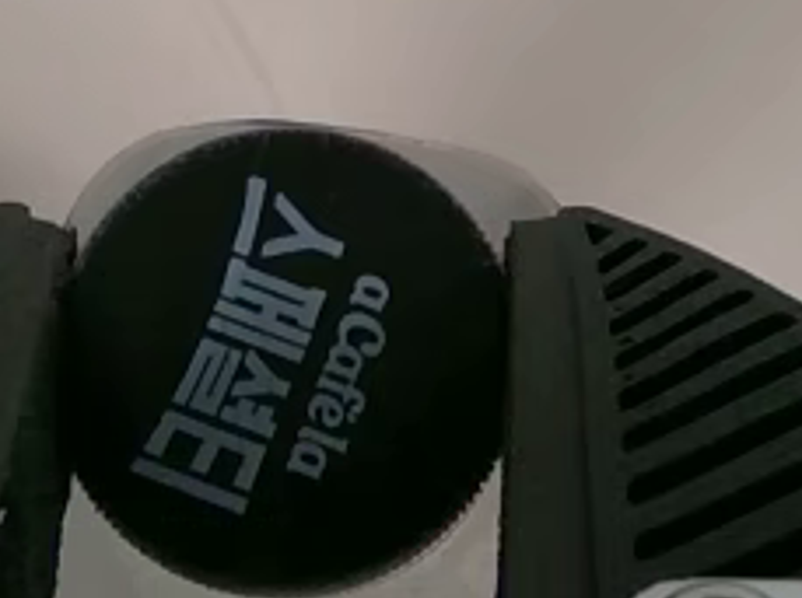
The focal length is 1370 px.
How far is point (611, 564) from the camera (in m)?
0.081
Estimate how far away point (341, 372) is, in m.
0.113
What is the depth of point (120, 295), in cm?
11.5
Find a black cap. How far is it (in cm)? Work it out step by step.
Position in the image: (288, 330)
Edges: (285, 127), (285, 592)
Size in the image = 592 - 127 = 465 px
Actual size ≈ 3.9 cm
Depth = focal length · actual size / size in the image = 1370 · 3.9 / 465 = 11.5 cm
